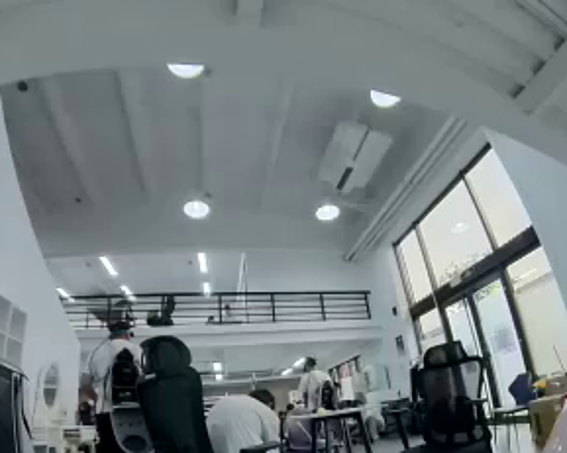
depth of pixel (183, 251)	6.97 meters
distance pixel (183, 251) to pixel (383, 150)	4.95 meters
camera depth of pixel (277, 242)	7.68 meters
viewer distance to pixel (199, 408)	1.09 meters
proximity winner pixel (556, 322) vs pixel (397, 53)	Pixel (397, 53)
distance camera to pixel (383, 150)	5.88 meters
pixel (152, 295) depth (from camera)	6.65 meters
